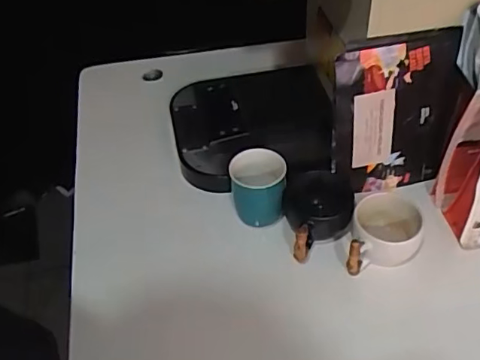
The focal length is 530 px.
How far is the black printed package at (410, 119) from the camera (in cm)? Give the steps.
Edge pixels: (401, 34), (401, 186)
Real size ~ 18.3 cm
Size in pixels = 186 - 34 = 152 px
Distance from the camera = focal length * real size / size in pixels = 530 * 18.3 / 152 = 63.8 cm
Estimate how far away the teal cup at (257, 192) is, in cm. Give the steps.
Edge pixels: (258, 147), (258, 227)
Real size ~ 9.5 cm
Size in pixels = 227 - 147 = 80 px
Distance from the camera = focal length * real size / size in pixels = 530 * 9.5 / 80 = 62.9 cm
